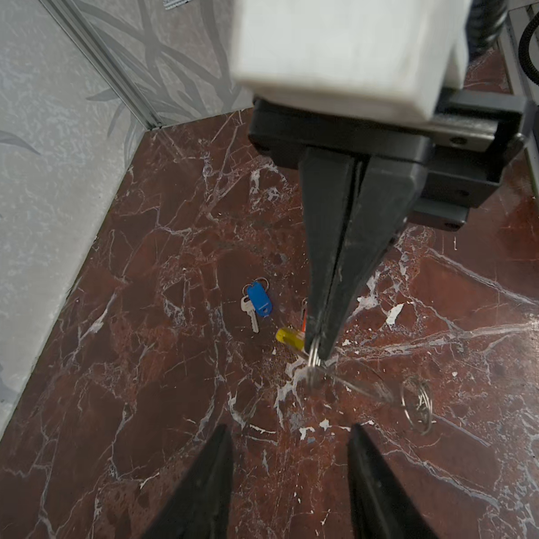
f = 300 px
- How far apart are the fingertips and the blue-tagged key located at (258,303) (inches)? Digits only.
= 12.0
